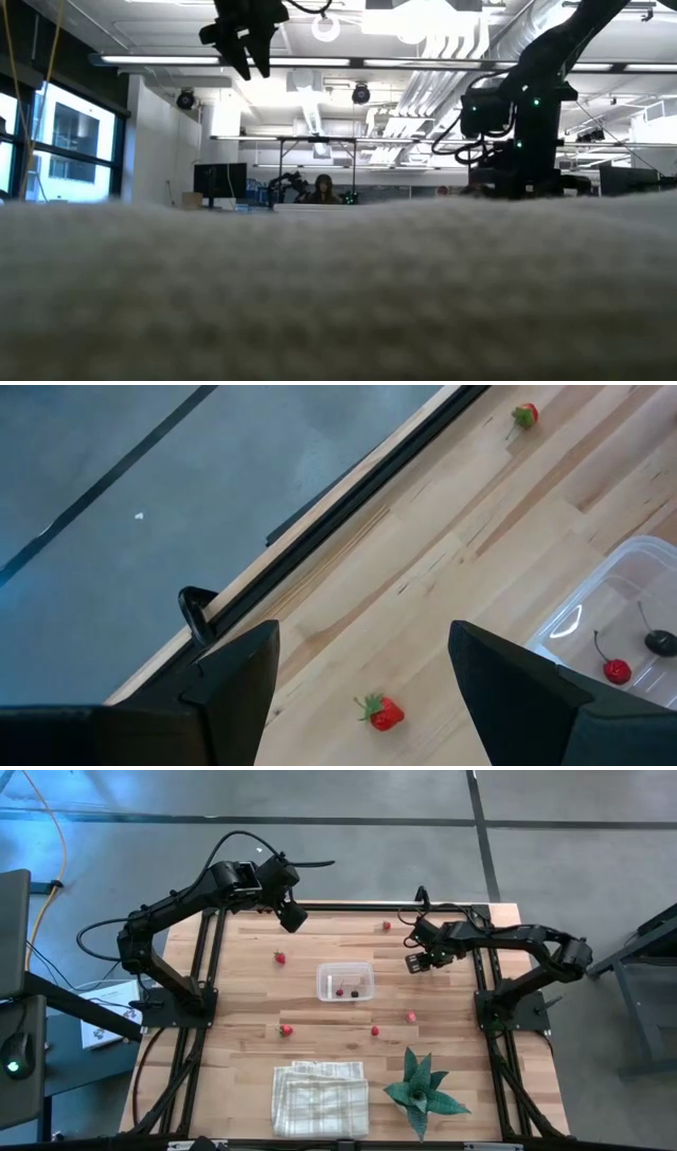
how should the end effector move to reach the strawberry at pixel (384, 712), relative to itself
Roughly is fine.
The move is 1 inch right, 7 inches down and 7 inches forward.
